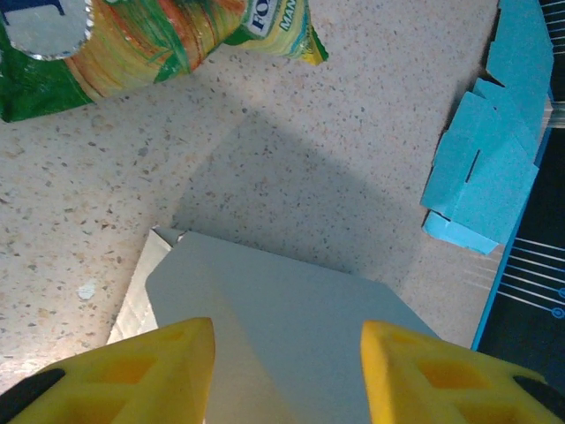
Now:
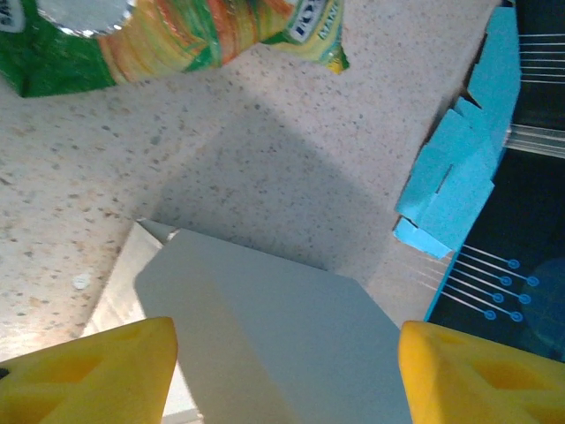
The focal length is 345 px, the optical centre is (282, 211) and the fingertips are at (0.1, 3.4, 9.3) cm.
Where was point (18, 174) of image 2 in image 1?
[14, 193]
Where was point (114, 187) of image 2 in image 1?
[107, 199]
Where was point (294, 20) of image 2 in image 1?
[249, 15]
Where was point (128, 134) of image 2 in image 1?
[115, 148]
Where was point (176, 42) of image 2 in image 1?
[140, 54]
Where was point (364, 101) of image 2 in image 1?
[363, 93]
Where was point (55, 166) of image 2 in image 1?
[47, 183]
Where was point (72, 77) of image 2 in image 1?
[49, 98]
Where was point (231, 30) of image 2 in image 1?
[192, 35]
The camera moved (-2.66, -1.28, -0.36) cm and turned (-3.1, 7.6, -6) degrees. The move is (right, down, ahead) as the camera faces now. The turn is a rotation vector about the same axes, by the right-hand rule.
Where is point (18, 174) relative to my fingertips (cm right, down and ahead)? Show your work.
In image 1: (14, 193)
Lens distortion: small
Corrected for the turn = (14, 193) rotated by (3.1, -7.6, 6) degrees = (-66, 136)
Parallax in x = -66 - 18 = -84 px
Pixels from centre = -66 - 282 = -348 px
Depth = (focal length * move right - pixels from centre * move ahead) / parallax = (345 * (-2.66) - (-348) * (-0.36)) / (-84) = (-917.7 - 125.28) / (-84) = -1042.98 / (-84) = 12.4 cm
Right of the camera = (x - centre x) * depth / focal length = (18 - 282) * 12.4 / 345 = -9.5 cm
Down from the camera = (y - centre y) * depth / focal length = (174 - 211) * 12.4 / 345 = -1.3 cm
From the fingertips = (right, down, depth) - fingertips = (-9.5, -1.3, 12.4) - (0.1, 3.4, 9.3) = (-9.6, -4.7, 3.1) cm
Between the fingers? no
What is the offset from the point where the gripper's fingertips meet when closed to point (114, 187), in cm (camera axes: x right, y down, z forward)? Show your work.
In image 1: (107, 199)
Lens distortion: small
Corrected for the turn = (107, 199) rotated by (3.1, -7.6, 6) degrees = (47, 156)
Parallax in x = 47 - 114 = -67 px
Pixels from centre = 47 - 282 = -235 px
Depth = (focal length * move right - pixels from centre * move ahead) / parallax = (345 * (-2.66) - (-235) * (-0.36)) / (-67) = (-917.7 - 84.6) / (-67) = -1002.3 / (-67) = 15.0 cm
Right of the camera = (x - centre x) * depth / focal length = (114 - 282) * 15.0 / 345 = -7.3 cm
Down from the camera = (y - centre y) * depth / focal length = (187 - 211) * 15.0 / 345 = -1.0 cm
From the fingertips = (right, down, depth) - fingertips = (-7.3, -1.0, 15.0) - (0.1, 3.4, 9.3) = (-7.4, -4.4, 5.7) cm
Between the fingers? no
